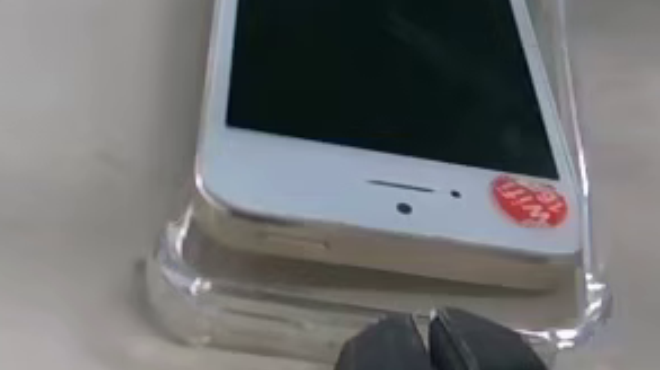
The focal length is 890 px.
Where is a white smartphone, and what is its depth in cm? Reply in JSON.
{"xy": [381, 131], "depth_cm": 12.3}
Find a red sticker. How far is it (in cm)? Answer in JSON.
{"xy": [532, 204], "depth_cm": 11.7}
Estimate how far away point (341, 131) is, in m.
0.12
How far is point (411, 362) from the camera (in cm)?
7.9
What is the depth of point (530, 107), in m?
0.14
